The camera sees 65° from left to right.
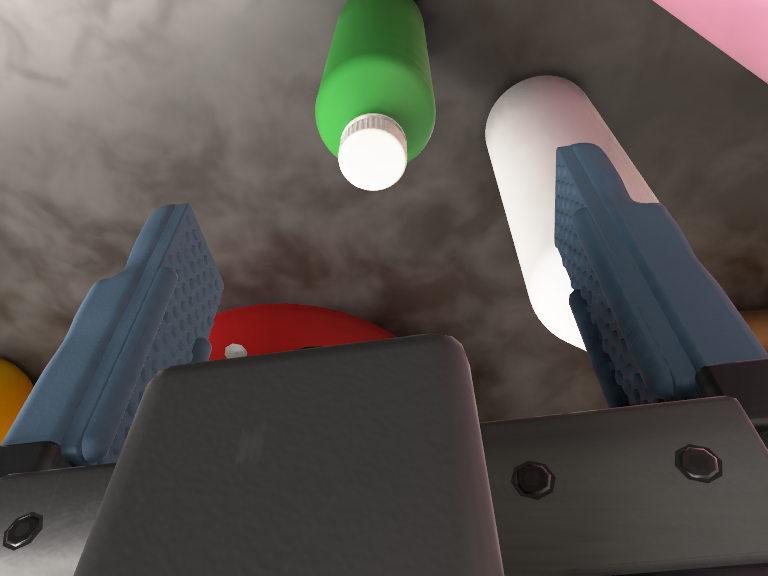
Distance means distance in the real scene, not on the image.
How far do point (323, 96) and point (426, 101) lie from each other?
1.55 inches

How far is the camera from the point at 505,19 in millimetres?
330

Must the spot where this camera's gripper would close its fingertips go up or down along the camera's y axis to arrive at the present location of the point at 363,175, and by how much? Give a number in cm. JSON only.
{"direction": "up", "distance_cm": 2.2}

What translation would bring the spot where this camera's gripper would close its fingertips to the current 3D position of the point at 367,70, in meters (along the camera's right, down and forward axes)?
(-0.004, -0.063, 0.065)

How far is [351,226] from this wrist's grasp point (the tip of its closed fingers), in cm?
25.8

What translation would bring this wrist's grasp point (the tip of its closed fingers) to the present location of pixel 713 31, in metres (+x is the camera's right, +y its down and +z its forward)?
(0.106, -0.064, 0.033)

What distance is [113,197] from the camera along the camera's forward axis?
0.402 m

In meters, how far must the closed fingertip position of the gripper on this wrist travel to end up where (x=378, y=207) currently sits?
0.249

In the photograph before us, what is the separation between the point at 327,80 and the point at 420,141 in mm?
43

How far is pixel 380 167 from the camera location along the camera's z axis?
0.687 ft

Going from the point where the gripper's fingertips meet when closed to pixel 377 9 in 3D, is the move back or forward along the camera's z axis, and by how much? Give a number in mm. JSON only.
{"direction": "forward", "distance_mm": 118}

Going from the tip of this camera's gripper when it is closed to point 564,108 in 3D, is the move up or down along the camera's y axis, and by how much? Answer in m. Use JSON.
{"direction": "up", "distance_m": 0.073}

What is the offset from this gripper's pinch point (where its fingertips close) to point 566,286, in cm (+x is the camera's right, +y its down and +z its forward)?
(7.0, 1.7, 6.9)

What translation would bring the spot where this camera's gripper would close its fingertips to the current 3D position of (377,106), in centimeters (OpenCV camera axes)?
(0.0, -4.9, 6.3)

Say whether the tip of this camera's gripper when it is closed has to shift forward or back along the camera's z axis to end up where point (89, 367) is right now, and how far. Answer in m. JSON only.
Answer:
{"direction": "back", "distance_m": 0.049}

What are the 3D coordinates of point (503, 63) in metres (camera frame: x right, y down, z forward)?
(0.068, -0.128, 0.344)

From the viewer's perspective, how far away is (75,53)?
1.128 feet

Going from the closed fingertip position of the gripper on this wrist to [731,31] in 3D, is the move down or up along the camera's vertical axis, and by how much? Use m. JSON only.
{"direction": "up", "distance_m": 0.057}

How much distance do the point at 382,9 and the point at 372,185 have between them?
0.110 m

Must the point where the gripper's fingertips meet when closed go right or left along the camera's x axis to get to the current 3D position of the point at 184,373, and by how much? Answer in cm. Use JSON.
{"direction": "left", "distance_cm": 1.7}
